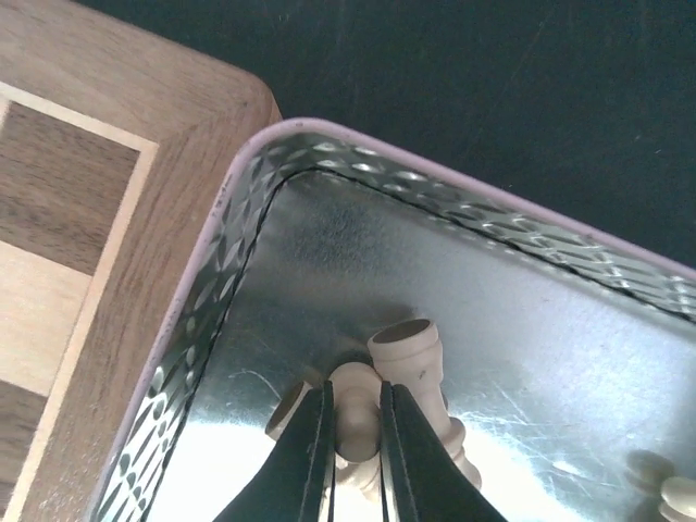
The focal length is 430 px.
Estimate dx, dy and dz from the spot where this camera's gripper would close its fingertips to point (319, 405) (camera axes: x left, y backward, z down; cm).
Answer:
(0.7, 1.5, -0.6)

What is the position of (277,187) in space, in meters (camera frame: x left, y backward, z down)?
(0.017, -0.113, -0.020)

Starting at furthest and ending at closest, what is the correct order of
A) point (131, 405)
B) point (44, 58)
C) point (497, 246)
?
point (497, 246) > point (44, 58) > point (131, 405)

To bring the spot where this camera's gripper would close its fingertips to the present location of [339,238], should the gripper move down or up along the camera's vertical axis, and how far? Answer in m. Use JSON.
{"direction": "up", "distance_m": 0.040}

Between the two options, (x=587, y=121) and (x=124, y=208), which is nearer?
(x=124, y=208)

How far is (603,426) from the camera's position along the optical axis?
0.389 feet

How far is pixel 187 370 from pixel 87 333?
2.3 cm

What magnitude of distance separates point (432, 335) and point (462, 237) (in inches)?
1.18

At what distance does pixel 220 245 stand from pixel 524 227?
0.199ft

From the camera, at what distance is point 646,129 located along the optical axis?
118mm

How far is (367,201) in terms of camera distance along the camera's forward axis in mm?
115

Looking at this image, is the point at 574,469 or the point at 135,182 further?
the point at 574,469

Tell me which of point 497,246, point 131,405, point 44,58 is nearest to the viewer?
point 131,405

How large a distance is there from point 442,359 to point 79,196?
0.302ft

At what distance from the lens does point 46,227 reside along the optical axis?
93mm

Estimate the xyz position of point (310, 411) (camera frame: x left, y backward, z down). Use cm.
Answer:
(0.6, -7.7, 2.7)

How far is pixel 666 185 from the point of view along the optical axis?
118 millimetres

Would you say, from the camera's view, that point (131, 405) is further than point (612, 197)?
No

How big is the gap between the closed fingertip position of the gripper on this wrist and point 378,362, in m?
0.014

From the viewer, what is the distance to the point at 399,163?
71 mm

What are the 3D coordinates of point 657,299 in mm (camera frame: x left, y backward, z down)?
(-80, -107, 10)

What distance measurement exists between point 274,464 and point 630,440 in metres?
0.110

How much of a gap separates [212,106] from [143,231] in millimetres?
32

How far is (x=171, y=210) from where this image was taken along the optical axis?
0.094 m

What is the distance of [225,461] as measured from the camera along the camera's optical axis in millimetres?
117

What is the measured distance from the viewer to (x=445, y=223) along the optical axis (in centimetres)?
11.5

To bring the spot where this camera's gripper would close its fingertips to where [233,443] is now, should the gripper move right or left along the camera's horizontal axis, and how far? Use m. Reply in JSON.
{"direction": "left", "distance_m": 0.033}
